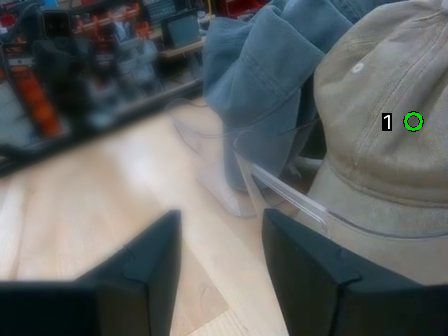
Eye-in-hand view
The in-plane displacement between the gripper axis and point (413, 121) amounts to 12cm to the right and 2cm up.
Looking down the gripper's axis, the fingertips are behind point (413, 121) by 8cm.
